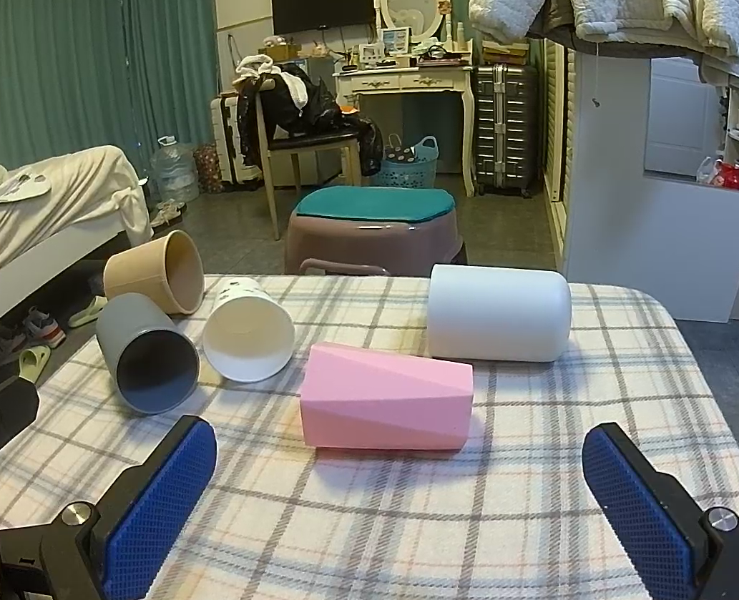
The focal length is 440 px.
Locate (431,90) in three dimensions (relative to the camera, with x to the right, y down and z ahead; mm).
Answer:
(308, -1085, 2088)

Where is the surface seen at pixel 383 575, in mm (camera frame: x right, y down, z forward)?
(5, 139, 192)

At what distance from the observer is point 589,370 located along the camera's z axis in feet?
1.004

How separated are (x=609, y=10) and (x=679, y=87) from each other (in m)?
2.320

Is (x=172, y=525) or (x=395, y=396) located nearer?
(x=172, y=525)

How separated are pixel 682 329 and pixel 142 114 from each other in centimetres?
401.4

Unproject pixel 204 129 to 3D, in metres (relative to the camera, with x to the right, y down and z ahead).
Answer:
(-1.320, -1.333, 3.144)

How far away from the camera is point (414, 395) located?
240mm

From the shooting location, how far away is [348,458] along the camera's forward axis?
0.264 m

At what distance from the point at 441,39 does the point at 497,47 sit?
446 mm

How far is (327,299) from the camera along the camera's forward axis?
0.441 meters

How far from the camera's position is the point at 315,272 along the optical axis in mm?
828

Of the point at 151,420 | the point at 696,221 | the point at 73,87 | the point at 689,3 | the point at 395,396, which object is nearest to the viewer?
the point at 395,396

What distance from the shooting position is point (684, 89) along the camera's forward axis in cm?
214.6

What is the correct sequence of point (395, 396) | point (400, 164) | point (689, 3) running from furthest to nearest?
point (400, 164)
point (689, 3)
point (395, 396)

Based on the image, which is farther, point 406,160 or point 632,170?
point 406,160

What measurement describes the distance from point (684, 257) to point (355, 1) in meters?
2.352

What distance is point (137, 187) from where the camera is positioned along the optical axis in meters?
1.616

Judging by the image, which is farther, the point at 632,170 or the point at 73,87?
the point at 73,87

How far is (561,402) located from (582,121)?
955 millimetres

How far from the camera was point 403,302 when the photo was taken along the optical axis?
16.54 inches

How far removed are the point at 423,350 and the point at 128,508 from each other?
0.984 ft

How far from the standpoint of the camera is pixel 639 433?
24.3cm
